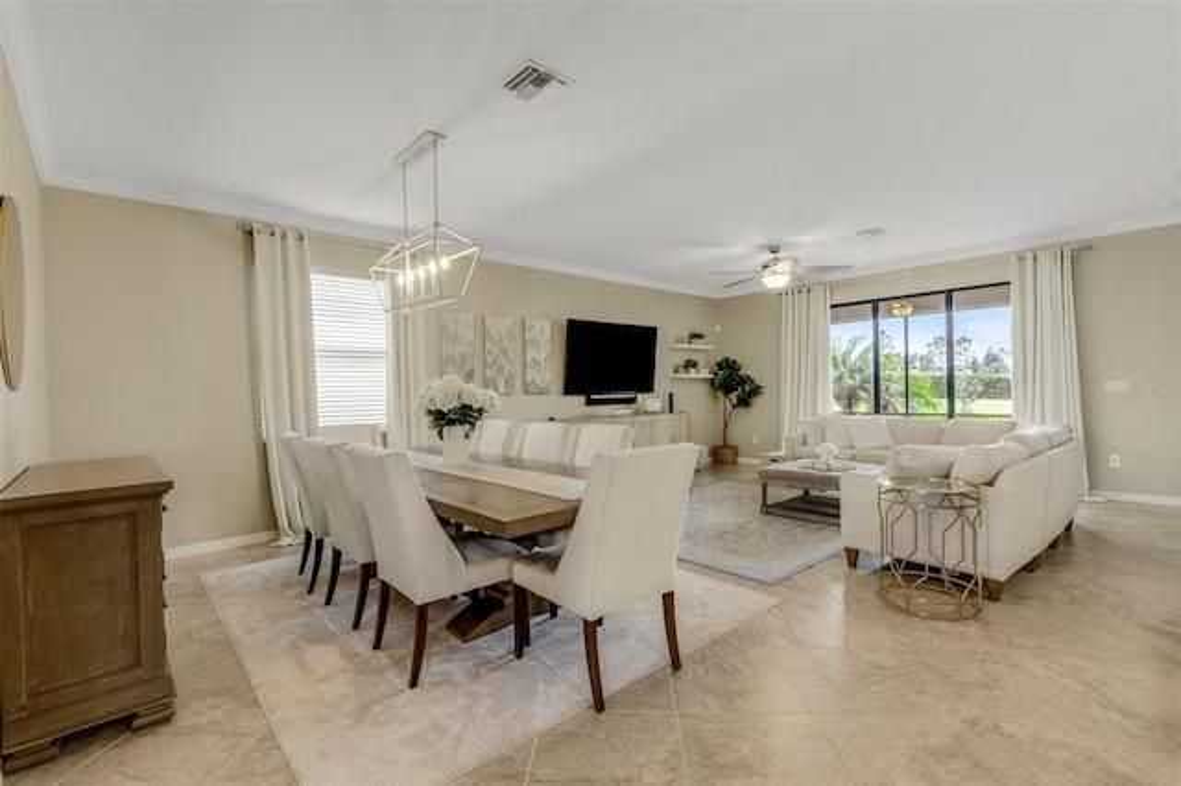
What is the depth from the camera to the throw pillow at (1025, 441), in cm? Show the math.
Edge pixels: (1000, 440), (1051, 446)
Actual size across the view ≈ 33.5 cm
Apparent size = √((1051 - 1000)² + (446 - 440)²) = 51 px
Focal length ≈ 540 px
Depth = focal length · actual size / apparent size = 540 · 33.5 / 51 = 354.7 cm
